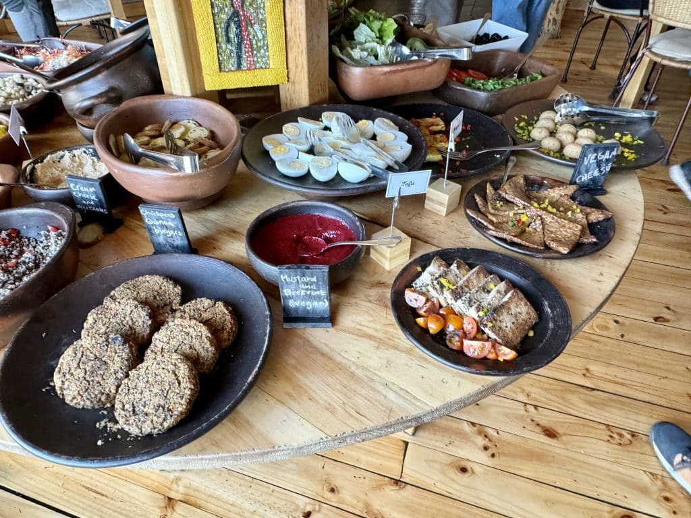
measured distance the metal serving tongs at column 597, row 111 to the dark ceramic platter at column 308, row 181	30.6 inches
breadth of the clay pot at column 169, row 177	10.2 inches
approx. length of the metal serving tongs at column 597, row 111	9.5 inches
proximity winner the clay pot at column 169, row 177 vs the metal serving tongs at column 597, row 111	the clay pot
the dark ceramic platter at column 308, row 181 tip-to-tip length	13.9 inches
